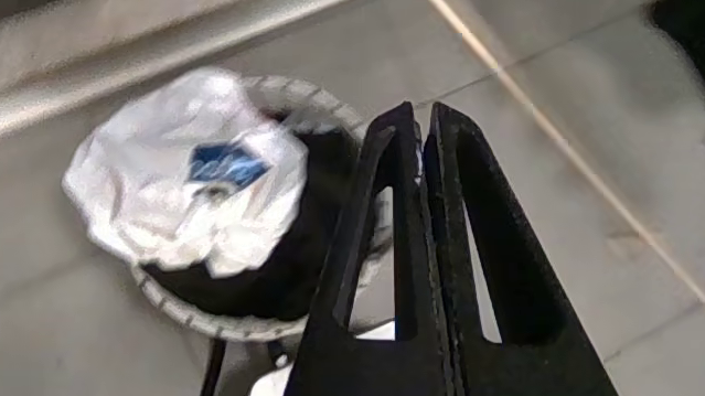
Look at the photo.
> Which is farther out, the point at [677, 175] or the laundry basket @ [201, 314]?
The point at [677, 175]
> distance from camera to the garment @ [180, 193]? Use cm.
86.0 cm
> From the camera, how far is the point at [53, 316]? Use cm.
128.0 cm
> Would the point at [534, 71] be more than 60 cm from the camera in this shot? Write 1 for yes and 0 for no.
1
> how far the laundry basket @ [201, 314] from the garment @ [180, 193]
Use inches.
8.2 in
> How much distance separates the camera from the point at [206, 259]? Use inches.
38.4 in
